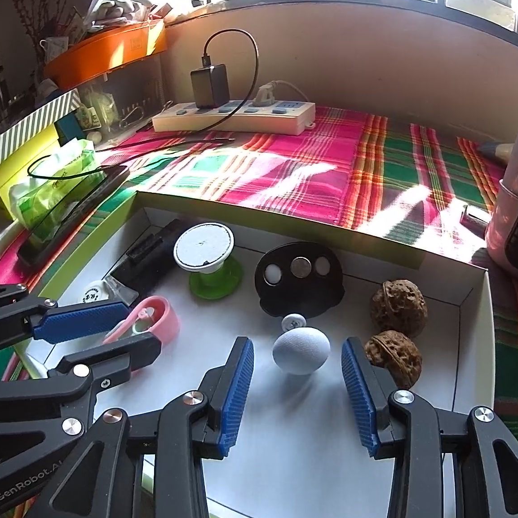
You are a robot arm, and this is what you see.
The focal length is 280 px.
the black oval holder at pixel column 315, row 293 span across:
1.8 inches
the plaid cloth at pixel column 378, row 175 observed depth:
9.7 inches
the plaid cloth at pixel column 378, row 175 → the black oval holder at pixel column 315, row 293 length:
6.6 inches
